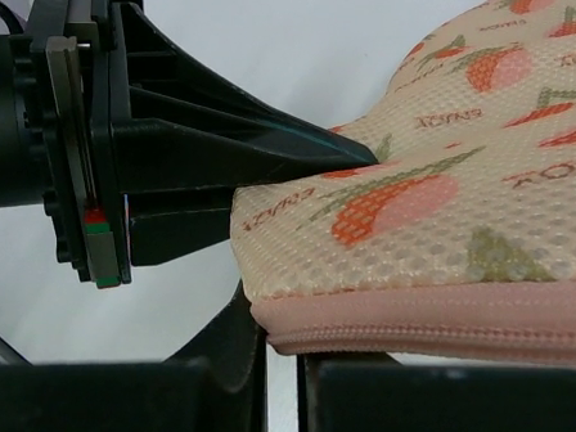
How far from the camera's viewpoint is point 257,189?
0.517ft

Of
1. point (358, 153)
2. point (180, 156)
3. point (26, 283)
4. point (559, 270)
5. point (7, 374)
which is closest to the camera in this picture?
point (7, 374)

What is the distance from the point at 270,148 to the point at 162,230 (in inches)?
1.71

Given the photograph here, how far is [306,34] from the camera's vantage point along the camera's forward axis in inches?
14.84

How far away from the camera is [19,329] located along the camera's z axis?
1.240 feet

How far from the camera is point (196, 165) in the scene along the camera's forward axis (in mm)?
147

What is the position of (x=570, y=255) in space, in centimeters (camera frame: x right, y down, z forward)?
(4.4, 0.6, 7.7)

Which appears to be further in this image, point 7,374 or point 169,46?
point 169,46

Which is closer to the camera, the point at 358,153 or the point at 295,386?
the point at 358,153

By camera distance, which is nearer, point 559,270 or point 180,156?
point 559,270

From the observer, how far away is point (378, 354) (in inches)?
3.20

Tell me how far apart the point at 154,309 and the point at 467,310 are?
11.16 inches

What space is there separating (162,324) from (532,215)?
0.278 m

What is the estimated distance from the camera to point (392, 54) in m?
0.335

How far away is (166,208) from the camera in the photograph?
158 millimetres

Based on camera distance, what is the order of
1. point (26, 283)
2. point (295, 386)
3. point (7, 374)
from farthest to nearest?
point (26, 283)
point (295, 386)
point (7, 374)

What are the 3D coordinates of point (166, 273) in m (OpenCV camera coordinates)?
(-0.082, 0.039, 0.342)

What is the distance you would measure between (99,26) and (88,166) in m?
0.051

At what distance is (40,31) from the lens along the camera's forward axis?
5.41 inches

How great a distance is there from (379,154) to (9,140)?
11.7 centimetres

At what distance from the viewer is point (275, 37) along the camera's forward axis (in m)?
0.389

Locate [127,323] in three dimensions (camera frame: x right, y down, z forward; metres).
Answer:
(-0.107, 0.072, 0.338)

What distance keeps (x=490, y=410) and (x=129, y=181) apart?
0.422 feet
